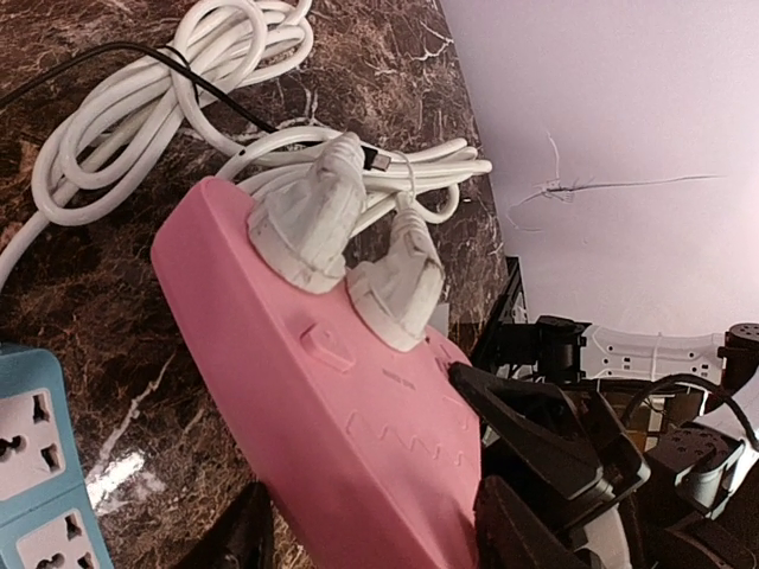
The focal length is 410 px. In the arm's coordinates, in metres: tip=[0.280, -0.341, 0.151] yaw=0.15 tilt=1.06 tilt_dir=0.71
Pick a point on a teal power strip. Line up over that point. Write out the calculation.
Teal power strip: at (49, 524)
Where the gripper would land: (379, 501)
Offset right in the image ≈ -0.061 m
Offset up in the image ≈ -0.030 m
Image right, in the arm's axes = (cos(yaw), sin(yaw)) = (cos(0.15), sin(0.15)) = (0.989, 0.149)
Image up, in the arm's axes = (-sin(yaw), cos(yaw)) = (-0.149, 0.989)
Move = offset right × image right + offset up × image up = -0.061 × (0.989, 0.149) + (-0.030) × (-0.149, 0.989) = (-0.056, -0.039) m
Goal = tip + move = (0.280, -0.341) + (-0.056, -0.039) = (0.224, -0.380) m
Length of the move = √((-0.056)² + (-0.039)²) = 0.068 m
Lined up before moving (within 0.02 m)? 0.068 ≥ 0.02, so no
